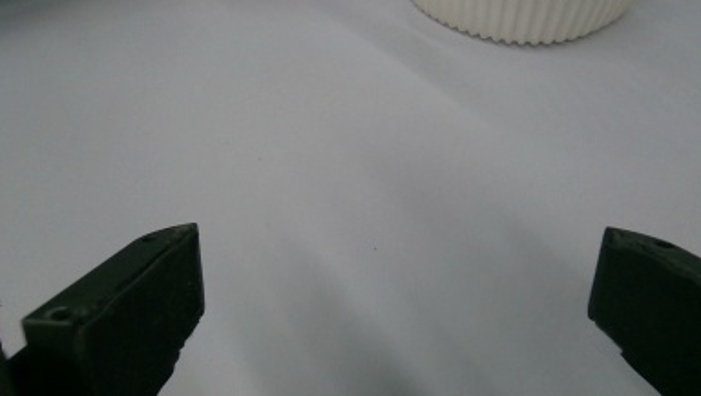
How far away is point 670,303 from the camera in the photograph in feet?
0.229

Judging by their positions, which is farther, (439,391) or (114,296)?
(439,391)

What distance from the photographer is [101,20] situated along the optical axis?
311mm

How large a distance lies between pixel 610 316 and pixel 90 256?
202 mm

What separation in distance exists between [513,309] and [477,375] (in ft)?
0.092

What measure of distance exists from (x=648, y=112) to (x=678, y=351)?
0.165 metres

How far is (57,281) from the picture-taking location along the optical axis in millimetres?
176

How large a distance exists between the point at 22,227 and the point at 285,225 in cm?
13.6

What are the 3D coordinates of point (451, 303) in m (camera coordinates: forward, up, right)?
(0.148, -0.040, 0.038)

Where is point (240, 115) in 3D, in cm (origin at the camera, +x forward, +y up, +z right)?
(22.5, 4.6, -6.2)

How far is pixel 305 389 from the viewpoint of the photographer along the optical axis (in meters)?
0.137

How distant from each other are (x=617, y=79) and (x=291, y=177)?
17.7 centimetres

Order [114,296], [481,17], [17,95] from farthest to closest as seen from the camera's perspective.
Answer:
1. [17,95]
2. [481,17]
3. [114,296]

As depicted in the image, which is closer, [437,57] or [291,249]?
[291,249]

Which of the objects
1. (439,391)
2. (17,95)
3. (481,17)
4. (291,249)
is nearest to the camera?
(439,391)

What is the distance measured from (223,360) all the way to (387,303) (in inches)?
2.57

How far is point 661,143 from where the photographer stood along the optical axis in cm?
17.9

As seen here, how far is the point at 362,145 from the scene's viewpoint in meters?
0.200

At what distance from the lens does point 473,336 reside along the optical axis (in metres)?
0.140

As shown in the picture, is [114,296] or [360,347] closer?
[114,296]

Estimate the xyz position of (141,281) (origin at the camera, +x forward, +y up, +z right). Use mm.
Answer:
(67, -14, -35)

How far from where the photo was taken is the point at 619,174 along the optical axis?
172 millimetres

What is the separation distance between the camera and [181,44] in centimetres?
27.7
